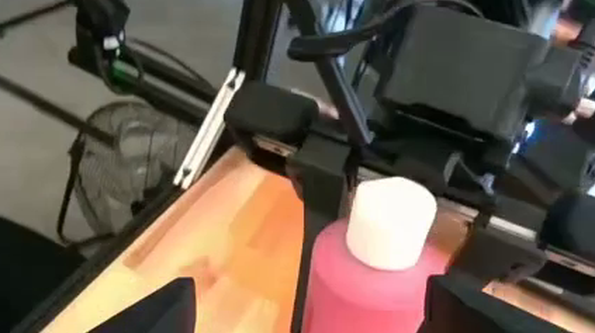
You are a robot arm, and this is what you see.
Reading the picture as a north-up map, is the white cap seen at (394, 205) further north than the pink-red paint bottle seen at (374, 260)?
yes
Using the usual image convention with the origin at the top-left corner, which has a greater row index: the white cap seen at (394, 205) or the pink-red paint bottle seen at (374, 260)?
the pink-red paint bottle
